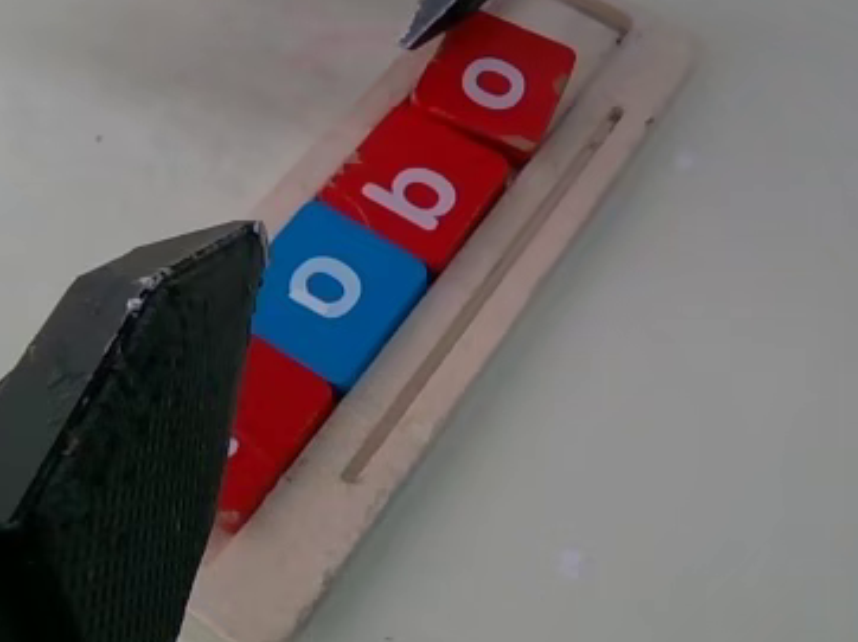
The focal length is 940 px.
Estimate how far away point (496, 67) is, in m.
0.22
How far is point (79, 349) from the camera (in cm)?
7.0
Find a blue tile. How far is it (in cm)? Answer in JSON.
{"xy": [342, 287], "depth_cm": 18.8}
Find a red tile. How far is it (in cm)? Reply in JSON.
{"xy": [420, 183], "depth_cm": 20.2}
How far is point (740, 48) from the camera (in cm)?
24.2
